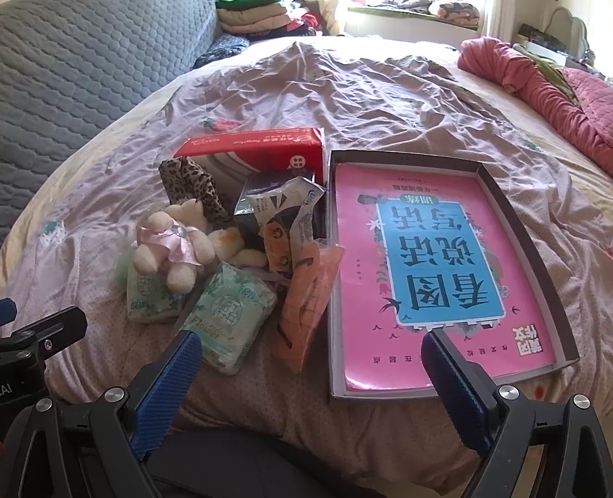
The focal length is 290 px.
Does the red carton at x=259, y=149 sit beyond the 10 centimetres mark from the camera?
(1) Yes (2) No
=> (1) Yes
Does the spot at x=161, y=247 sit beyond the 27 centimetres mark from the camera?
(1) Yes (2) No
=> (2) No
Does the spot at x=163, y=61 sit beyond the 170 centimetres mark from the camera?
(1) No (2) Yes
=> (1) No
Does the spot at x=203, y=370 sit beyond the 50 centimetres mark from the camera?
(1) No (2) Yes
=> (1) No
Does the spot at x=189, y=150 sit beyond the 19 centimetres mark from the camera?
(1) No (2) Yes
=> (2) Yes
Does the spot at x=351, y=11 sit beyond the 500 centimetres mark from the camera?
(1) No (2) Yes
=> (1) No
